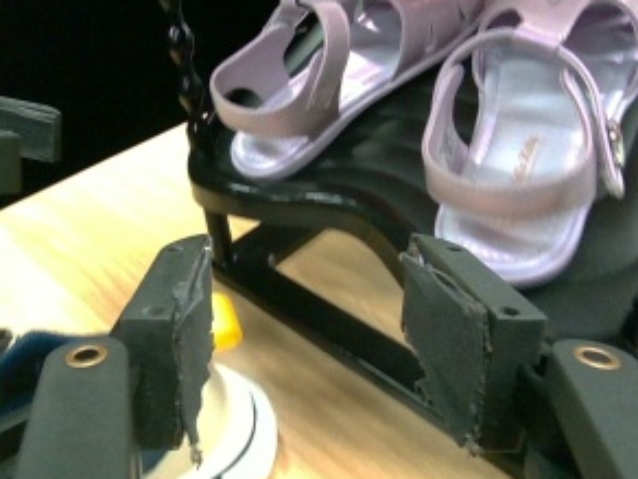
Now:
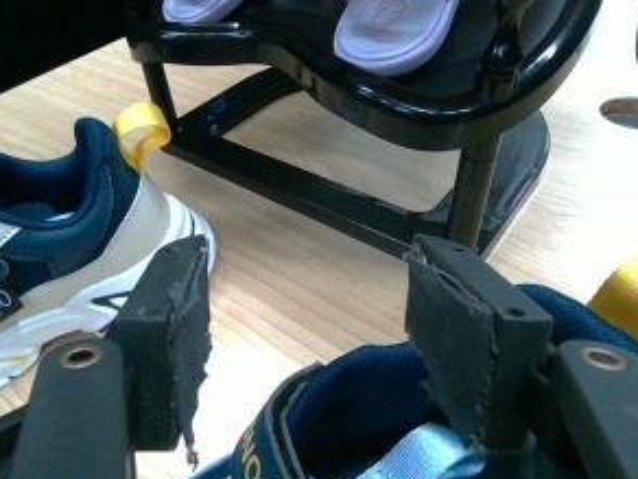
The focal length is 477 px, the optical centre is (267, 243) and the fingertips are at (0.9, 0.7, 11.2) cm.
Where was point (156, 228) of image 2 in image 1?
[217, 425]
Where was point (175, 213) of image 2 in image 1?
[236, 402]
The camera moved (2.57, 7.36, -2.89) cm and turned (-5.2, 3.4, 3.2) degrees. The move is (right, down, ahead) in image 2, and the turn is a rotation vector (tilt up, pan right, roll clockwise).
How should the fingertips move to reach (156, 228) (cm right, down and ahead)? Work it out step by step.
In image 1: (217, 425)
Lens distortion: small
Corrected for the turn = (217, 425) rotated by (5.2, -3.4, -3.2) degrees = (199, 381)
Parallax in y = 381 - 228 = 153 px
Pixels from centre = 381 - 243 = 138 px
Depth = (focal length * move down - pixels from centre * move ahead) / parallax = (477 * 7.36 - 138 * (-2.89)) / 153 = (3510.72 - (-398.82)) / 153 = 3909.54 / 153 = 25.6 cm
Right of the camera = (x - centre x) * depth / focal length = (156 - 267) * 25.6 / 477 = -6.0 cm
Down from the camera = (y - centre y) * depth / focal length = (228 - 243) * 25.6 / 477 = -0.8 cm
Offset = (right, down, depth) - fingertips = (-6.0, -0.8, 25.6) - (0.9, 0.7, 11.2) = (-6.9, -1.5, 14.4) cm
If I closed now, would that point be between the fingertips? no
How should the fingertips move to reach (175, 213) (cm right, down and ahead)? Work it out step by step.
In image 1: (236, 402)
Lens distortion: small
Corrected for the turn = (236, 402) rotated by (5.2, -3.4, -3.2) degrees = (216, 358)
Parallax in y = 358 - 213 = 145 px
Pixels from centre = 358 - 243 = 115 px
Depth = (focal length * move down - pixels from centre * move ahead) / parallax = (477 * 7.36 - 115 * (-2.89)) / 145 = (3510.72 - (-332.35)) / 145 = 3843.07 / 145 = 26.5 cm
Right of the camera = (x - centre x) * depth / focal length = (175 - 267) * 26.5 / 477 = -5.1 cm
Down from the camera = (y - centre y) * depth / focal length = (213 - 243) * 26.5 / 477 = -1.7 cm
Offset = (right, down, depth) - fingertips = (-5.1, -1.7, 26.5) - (0.9, 0.7, 11.2) = (-6.0, -2.4, 15.3) cm
If I closed now, would that point be between the fingertips? no
